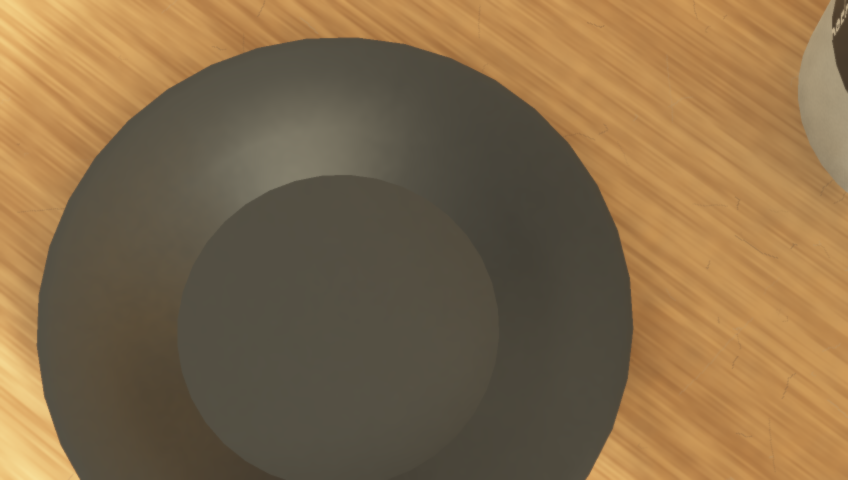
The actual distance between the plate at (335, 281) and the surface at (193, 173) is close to 4.7 cm.
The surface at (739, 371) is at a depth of 43.6 cm.
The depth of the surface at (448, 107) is 44.0 cm.
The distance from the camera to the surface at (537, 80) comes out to 45.9 cm.
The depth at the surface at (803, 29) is 46.4 cm.
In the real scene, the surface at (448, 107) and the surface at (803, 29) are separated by 10.4 cm, point to point.
